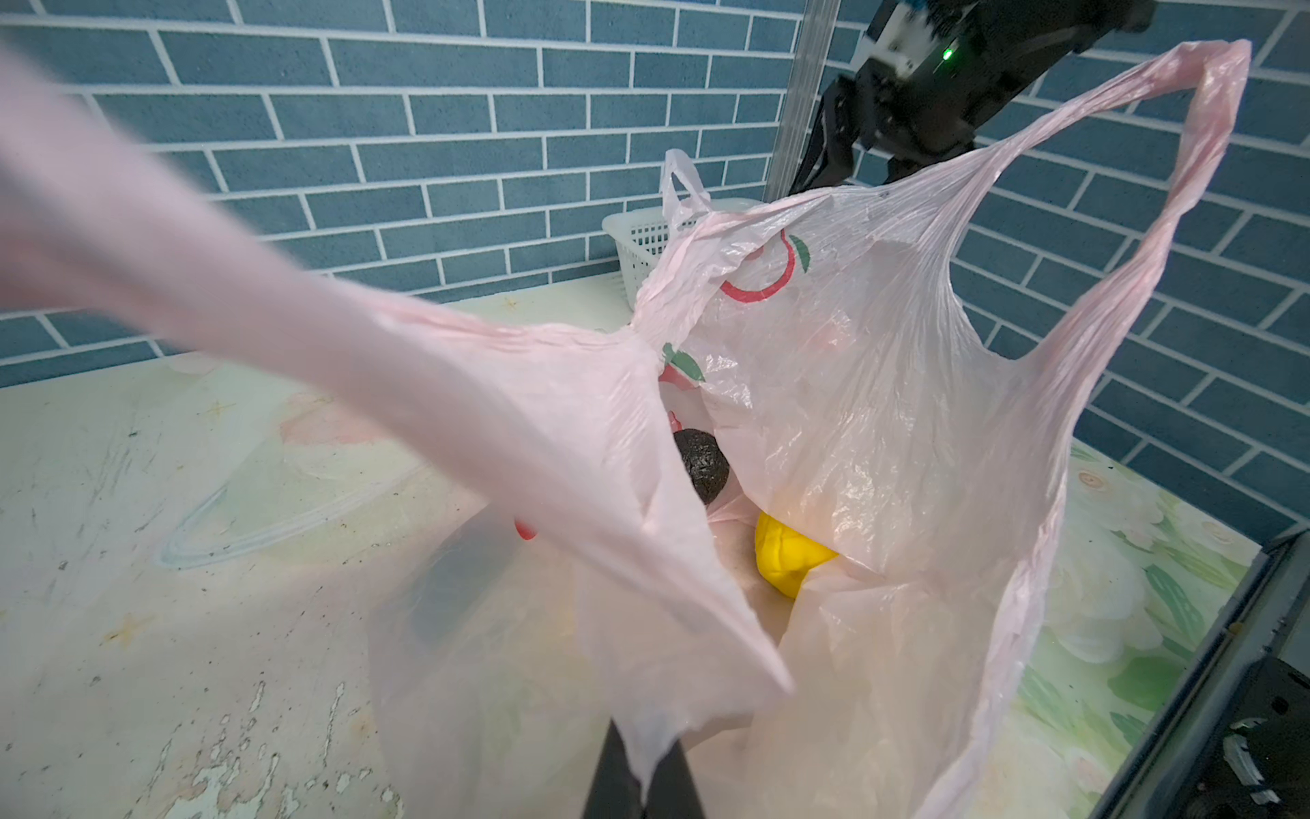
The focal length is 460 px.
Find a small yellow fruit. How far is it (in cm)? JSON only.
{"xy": [789, 553], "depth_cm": 30.5}
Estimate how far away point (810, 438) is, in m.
0.28
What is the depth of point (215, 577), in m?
0.32
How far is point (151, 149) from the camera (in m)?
0.43
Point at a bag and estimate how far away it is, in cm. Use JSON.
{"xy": [875, 390], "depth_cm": 26.0}
